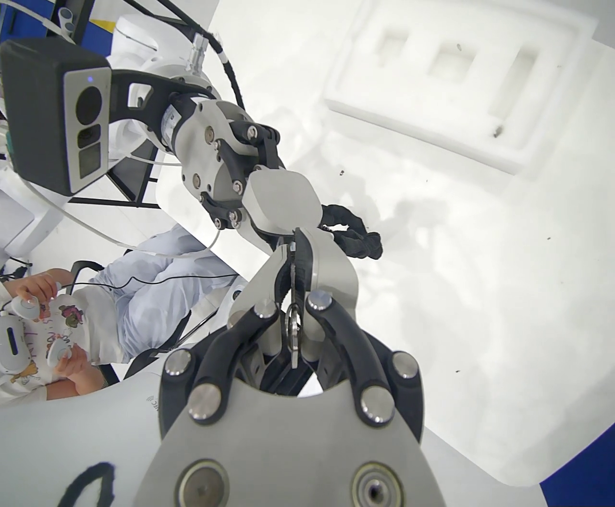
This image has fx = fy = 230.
(1) In this picture, how far from the camera is the point at (177, 259)? I need it in cm. Use a full sentence.
Solution: The camera is separated from the point at (177, 259) by 77.2 cm.
(2) Between the point at (465, 138) and the point at (297, 116), which is nearer the lens? Use a full sentence.
Solution: Between the point at (465, 138) and the point at (297, 116), the nearer to the camera turns out to be the point at (465, 138).
(3) How much farther than the point at (231, 355) is the point at (417, 23) from the camera? I need it in cm. Use a full sentence.
Solution: How much farther the point at (417, 23) is than the point at (231, 355) from the camera: 23.4 cm.
(4) The point at (426, 95) — depth? I need it in cm. Use a full sentence.
Solution: The point at (426, 95) has a depth from the camera of 30.7 cm.
(5) Give me the range from the camera to the point at (472, 372). I need it in cm. Use a full sentence.
Solution: The point at (472, 372) lies at roughly 33.1 cm from the camera.
(6) dist the point at (465, 138) to the point at (297, 116)? I need it in cm. Use a full sentence.
Solution: Between the point at (465, 138) and the point at (297, 116), the distance is 28.3 cm.
